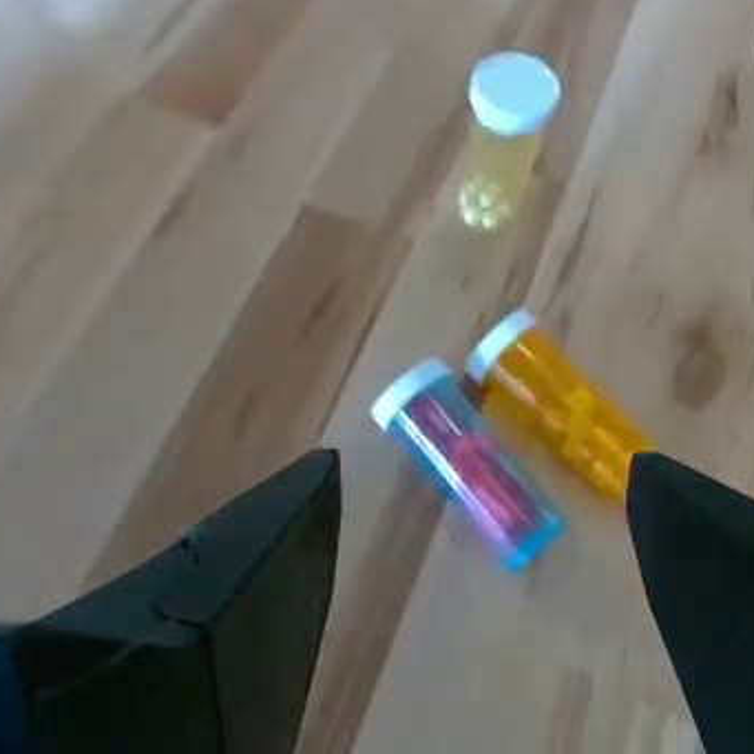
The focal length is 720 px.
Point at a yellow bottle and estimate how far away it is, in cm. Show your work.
Position in the image: (514, 87)
Endpoints: (472, 131), (539, 153)
Apparent span = √((539 − 472)² + (153 − 131)²) = 71 px
True span ≈ 2.3 cm
Distance from the camera = focal length × true span / apparent span = 720 × 2.3 / 71 = 23.3 cm
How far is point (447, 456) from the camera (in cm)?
21.1
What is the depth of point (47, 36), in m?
0.29
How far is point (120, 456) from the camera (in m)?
0.22
